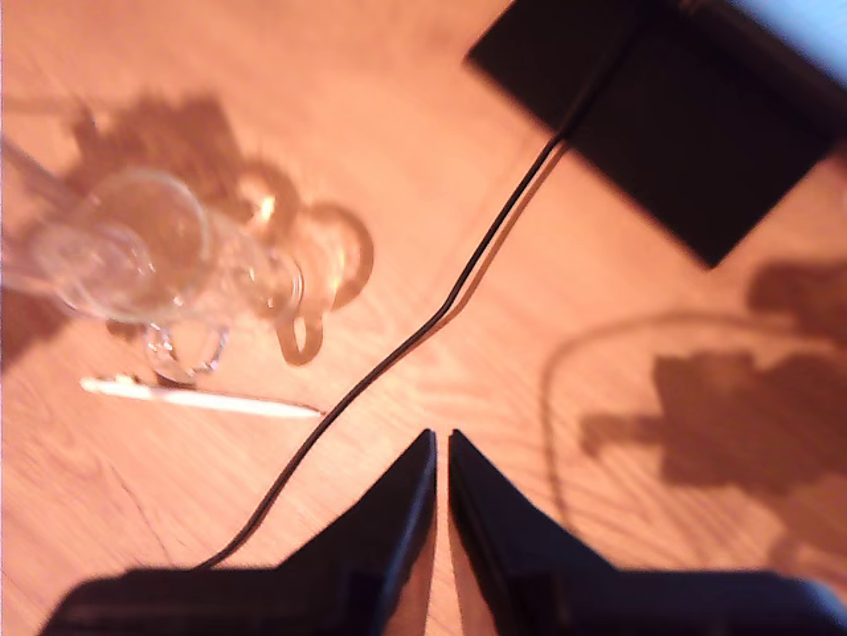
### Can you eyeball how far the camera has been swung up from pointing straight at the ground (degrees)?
Approximately 11 degrees

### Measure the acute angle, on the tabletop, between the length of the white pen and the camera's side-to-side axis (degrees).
Approximately 8 degrees

